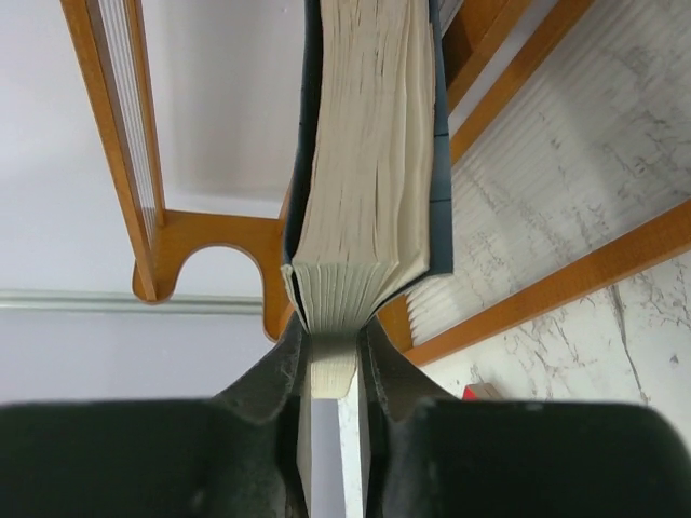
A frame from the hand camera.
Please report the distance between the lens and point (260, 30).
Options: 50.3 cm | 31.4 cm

31.4 cm

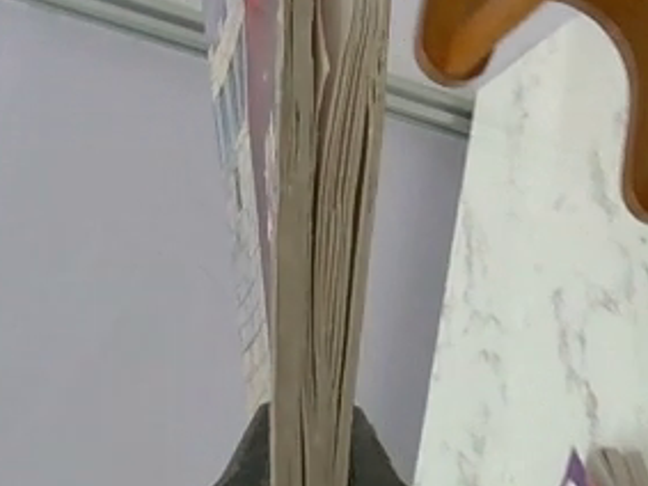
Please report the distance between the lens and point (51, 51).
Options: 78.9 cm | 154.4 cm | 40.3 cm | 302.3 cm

78.9 cm

